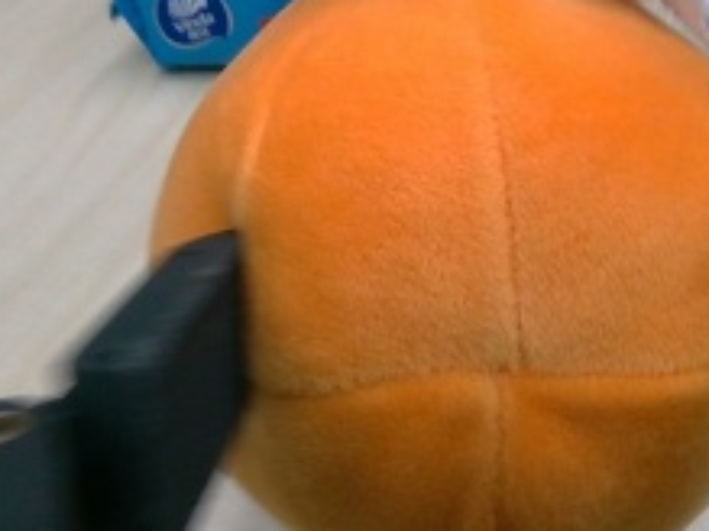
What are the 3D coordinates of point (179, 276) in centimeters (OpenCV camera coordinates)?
(-1.9, 0.1, 8.1)

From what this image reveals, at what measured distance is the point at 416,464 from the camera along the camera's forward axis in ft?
0.252

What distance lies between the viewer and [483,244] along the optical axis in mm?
74

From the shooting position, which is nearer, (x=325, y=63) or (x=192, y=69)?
(x=325, y=63)

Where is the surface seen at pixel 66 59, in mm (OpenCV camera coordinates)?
(-143, -103, 363)

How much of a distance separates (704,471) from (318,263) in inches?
2.00

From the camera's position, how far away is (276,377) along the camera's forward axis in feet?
0.274

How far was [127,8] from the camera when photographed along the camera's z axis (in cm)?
31.2

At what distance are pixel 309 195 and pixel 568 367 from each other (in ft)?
0.112

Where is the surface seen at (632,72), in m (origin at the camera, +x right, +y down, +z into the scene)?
(0.034, -0.024, 0.082)

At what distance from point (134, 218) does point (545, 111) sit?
223 mm

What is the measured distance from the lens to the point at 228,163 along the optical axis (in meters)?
0.089

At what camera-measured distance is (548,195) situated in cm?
7.4

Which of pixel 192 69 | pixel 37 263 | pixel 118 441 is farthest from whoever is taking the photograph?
pixel 192 69

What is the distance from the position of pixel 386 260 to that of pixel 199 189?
0.032m

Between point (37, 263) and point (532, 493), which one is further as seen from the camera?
point (37, 263)

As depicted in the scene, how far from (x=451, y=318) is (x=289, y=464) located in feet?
0.087

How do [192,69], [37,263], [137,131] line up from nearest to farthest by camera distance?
[37,263] → [137,131] → [192,69]

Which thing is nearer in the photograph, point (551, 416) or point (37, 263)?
point (551, 416)

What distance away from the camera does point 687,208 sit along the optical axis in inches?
3.07

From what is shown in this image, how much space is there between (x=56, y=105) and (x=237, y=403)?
294 millimetres

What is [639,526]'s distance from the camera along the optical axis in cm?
7.8

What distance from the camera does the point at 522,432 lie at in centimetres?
7.4
